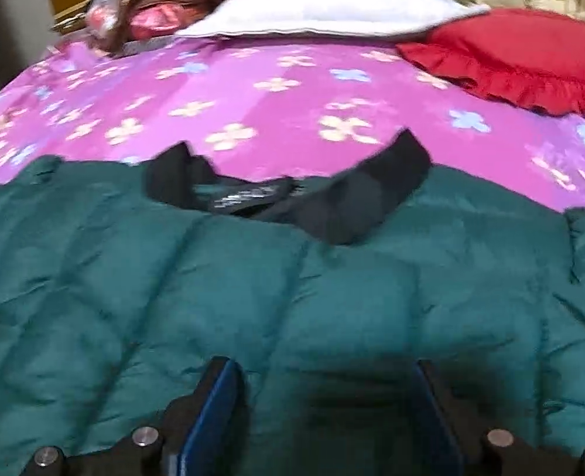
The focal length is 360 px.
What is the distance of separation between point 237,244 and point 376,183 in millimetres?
75

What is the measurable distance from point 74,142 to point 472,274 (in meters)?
0.40

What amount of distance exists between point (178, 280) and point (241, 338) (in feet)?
0.11

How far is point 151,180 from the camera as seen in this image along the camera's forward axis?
0.21m

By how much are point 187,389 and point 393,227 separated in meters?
0.11

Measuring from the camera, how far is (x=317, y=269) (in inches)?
4.92

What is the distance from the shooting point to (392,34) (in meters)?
0.39

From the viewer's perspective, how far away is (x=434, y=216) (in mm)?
158

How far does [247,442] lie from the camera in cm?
8.9

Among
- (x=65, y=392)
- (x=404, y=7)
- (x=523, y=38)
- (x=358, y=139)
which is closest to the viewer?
(x=65, y=392)

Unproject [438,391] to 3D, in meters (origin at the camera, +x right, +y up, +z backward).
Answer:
(0.038, -0.040, -0.083)

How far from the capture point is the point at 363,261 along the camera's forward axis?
0.416 feet

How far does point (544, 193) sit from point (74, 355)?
28.4cm

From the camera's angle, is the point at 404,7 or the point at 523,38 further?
the point at 404,7

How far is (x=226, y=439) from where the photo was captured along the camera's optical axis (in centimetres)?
8.9

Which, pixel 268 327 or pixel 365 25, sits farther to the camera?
pixel 365 25

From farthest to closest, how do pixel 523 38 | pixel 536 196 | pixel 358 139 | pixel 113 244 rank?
pixel 523 38, pixel 358 139, pixel 536 196, pixel 113 244

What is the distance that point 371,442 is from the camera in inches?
3.42

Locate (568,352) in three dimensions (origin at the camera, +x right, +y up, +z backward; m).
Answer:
(0.094, -0.037, -0.091)

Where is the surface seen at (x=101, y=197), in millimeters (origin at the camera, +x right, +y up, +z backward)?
(-102, 23, -172)

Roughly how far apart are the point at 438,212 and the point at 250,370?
112 millimetres

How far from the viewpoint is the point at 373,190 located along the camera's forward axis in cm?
16.7

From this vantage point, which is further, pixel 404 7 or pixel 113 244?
pixel 404 7
